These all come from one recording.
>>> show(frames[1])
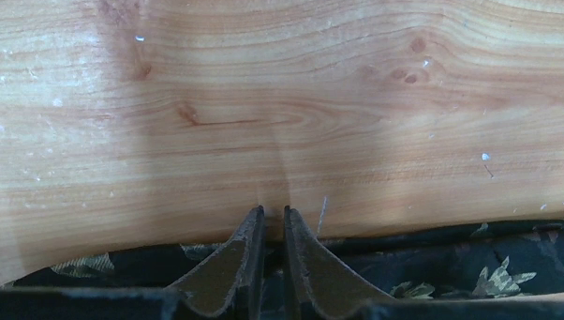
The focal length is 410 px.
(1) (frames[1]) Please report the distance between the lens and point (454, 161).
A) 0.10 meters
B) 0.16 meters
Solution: B
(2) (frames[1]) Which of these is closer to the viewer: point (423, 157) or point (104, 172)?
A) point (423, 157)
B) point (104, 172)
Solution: B
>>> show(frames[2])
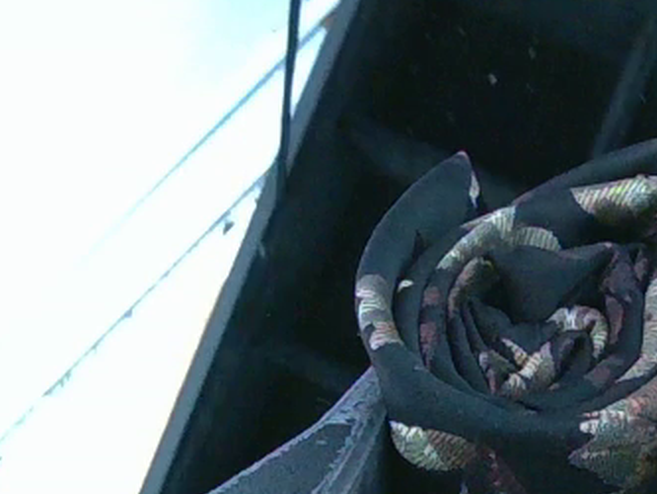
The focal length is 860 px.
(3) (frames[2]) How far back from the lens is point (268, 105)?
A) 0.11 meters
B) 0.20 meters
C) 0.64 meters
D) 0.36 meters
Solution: D
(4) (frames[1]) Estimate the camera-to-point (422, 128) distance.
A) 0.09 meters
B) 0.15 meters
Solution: B
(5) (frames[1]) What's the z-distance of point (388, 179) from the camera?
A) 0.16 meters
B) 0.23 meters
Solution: A
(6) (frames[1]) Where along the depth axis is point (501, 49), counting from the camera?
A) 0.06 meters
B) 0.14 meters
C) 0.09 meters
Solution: B
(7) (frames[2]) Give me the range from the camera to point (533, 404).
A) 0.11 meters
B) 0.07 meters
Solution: A
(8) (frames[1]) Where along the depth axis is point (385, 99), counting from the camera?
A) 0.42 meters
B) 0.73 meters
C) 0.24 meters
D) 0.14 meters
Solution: D
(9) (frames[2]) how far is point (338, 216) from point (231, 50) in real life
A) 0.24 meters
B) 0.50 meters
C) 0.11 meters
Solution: C
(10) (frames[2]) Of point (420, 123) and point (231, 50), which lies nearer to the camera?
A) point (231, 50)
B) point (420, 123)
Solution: B
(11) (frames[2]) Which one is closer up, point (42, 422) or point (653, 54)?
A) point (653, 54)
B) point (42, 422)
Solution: A
